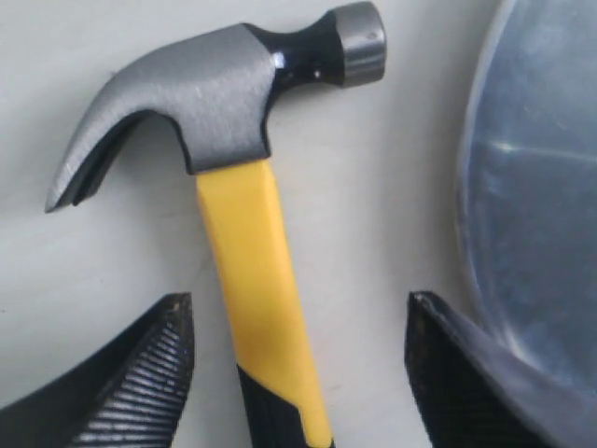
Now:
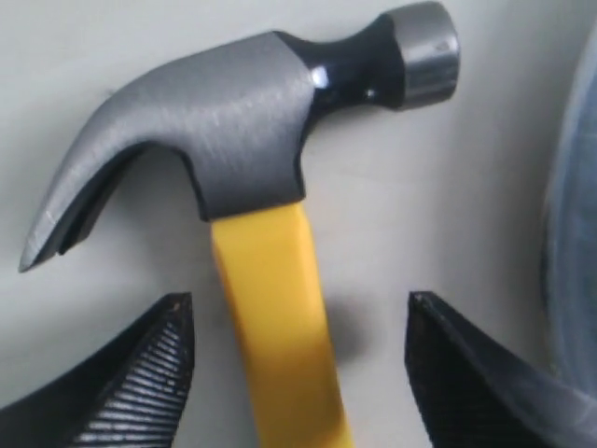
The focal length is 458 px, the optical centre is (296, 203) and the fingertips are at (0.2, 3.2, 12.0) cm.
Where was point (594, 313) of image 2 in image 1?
[503, 254]
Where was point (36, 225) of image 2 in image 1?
[59, 174]
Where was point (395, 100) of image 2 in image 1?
[338, 79]
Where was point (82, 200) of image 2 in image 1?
[94, 156]
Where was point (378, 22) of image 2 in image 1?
[325, 18]
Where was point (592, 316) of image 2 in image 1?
[502, 259]
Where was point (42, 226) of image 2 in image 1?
[63, 175]
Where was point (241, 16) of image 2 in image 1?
[217, 13]
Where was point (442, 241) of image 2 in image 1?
[383, 197]
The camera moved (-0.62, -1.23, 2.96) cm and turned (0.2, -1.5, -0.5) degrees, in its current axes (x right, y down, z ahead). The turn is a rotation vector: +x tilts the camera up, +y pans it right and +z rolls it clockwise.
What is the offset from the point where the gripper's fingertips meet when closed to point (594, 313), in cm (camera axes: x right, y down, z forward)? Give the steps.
Match in image 1: (503, 254)
Lens distortion: small
Without the rotation = (503, 254) rotated by (-0.2, 1.5, 0.5) degrees = (517, 258)
Parallax in x = 517 - 594 = -77 px
Pixels from centre = 517 - 296 = 221 px
Depth = (focal length * move right - pixels from centre * move ahead) / parallax = (458 * (-0.62) - 221 * 2.96) / (-77) = (-283.96 - 654.16) / (-77) = -938.12 / (-77) = 12.2 cm
Right of the camera = (x - centre x) * depth / focal length = (594 - 296) * 12.2 / 458 = 7.9 cm
Down from the camera = (y - centre y) * depth / focal length = (313 - 203) * 12.2 / 458 = 2.9 cm
From the fingertips = (right, down, depth) - fingertips = (7.9, 2.9, 12.2) - (0.2, 3.2, 12.0) = (7.7, -0.3, 0.2) cm
Between the fingers? no
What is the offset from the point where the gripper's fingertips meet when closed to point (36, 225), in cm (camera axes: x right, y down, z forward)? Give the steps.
Match in image 1: (59, 174)
Lens distortion: small
Without the rotation = (59, 174) rotated by (-0.2, 1.5, 0.5) degrees = (74, 174)
Parallax in y = 174 - 225 = -51 px
Pixels from centre = 174 - 203 = -29 px
Depth = (focal length * move down - pixels from centre * move ahead) / parallax = (458 * (-1.23) - (-29) * 2.96) / (-51) = (-563.34 - (-85.84)) / (-51) = -477.5 / (-51) = 9.4 cm
Right of the camera = (x - centre x) * depth / focal length = (36 - 296) * 9.4 / 458 = -5.3 cm
Down from the camera = (y - centre y) * depth / focal length = (225 - 203) * 9.4 / 458 = 0.5 cm
From the fingertips = (right, down, depth) - fingertips = (-5.3, 0.5, 9.4) - (0.2, 3.2, 12.0) = (-5.5, -2.7, -2.6) cm
Between the fingers? no
